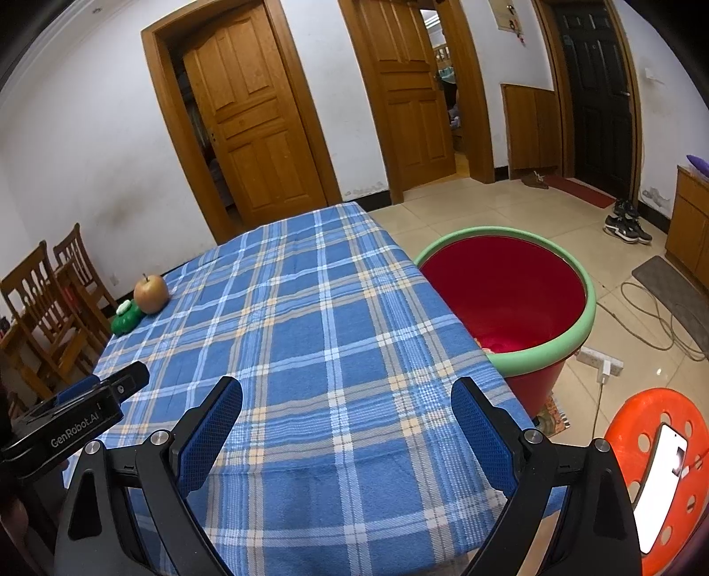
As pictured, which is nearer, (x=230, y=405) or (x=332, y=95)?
(x=230, y=405)

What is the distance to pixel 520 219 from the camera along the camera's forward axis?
54.77 inches

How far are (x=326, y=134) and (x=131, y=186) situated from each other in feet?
4.850

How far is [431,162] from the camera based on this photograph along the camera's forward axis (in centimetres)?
214.1

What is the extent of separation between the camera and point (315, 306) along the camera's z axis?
0.294 meters

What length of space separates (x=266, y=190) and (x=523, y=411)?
2261mm

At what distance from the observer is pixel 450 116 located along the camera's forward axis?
254.0cm

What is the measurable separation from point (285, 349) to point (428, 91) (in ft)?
8.256

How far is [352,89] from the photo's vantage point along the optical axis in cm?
139.6

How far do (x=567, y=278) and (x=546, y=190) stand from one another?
7.012 feet

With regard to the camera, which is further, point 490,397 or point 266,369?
point 266,369

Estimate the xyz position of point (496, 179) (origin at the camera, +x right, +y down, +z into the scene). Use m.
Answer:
(1.297, -1.083, 1.972)

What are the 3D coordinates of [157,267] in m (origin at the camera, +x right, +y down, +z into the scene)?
(-1.561, -0.294, 1.839)

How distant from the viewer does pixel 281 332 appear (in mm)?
276

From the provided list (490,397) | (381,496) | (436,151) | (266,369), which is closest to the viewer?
(381,496)

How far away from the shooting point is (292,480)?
153 mm

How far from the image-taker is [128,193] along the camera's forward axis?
4.673 feet

